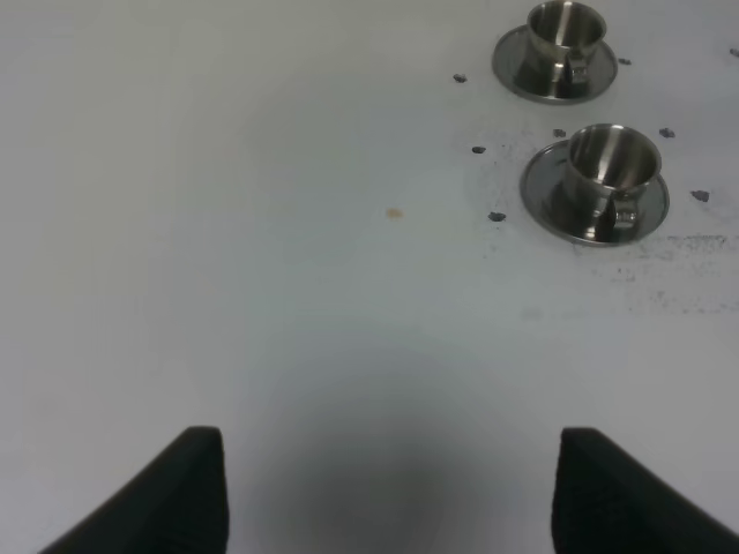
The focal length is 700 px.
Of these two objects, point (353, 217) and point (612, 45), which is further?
point (612, 45)

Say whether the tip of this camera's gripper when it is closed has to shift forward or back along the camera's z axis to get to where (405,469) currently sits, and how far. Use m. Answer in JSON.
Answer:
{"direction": "forward", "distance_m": 0.247}

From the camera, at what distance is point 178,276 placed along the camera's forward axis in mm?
439

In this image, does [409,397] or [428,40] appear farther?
[428,40]

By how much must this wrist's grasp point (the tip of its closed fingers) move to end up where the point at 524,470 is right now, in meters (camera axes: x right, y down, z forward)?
(0.075, 0.070, 0.248)

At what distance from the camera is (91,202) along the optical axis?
0.472 m

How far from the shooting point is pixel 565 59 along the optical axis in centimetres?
51.4

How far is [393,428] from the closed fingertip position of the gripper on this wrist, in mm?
265

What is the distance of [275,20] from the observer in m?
0.585

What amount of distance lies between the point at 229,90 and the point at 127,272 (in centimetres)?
17.5

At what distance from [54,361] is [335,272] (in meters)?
0.171

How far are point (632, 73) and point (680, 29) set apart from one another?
76 mm

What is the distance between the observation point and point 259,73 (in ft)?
1.796

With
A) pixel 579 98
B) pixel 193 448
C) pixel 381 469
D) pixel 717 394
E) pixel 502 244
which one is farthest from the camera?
pixel 579 98

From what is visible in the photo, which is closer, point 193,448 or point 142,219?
point 193,448

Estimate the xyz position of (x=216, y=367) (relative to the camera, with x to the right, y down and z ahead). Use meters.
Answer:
(-0.092, 0.050, 0.404)

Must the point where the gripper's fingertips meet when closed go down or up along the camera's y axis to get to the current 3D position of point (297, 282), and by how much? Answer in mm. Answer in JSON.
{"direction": "up", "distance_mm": 30}

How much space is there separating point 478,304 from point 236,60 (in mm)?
285

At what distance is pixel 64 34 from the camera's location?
57.2 cm

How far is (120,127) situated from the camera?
512 millimetres

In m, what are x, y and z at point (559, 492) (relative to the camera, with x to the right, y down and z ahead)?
(0.031, 0.036, 0.120)

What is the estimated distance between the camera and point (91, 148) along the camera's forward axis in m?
0.499

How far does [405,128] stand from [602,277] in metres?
0.179

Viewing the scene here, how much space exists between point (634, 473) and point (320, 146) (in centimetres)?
42.8

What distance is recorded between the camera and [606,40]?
0.574 metres

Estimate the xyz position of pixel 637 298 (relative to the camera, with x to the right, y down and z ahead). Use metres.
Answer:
(0.161, 0.010, 0.432)

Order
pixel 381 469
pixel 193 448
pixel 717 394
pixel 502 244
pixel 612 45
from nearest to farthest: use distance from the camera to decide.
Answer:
pixel 193 448 → pixel 381 469 → pixel 717 394 → pixel 502 244 → pixel 612 45
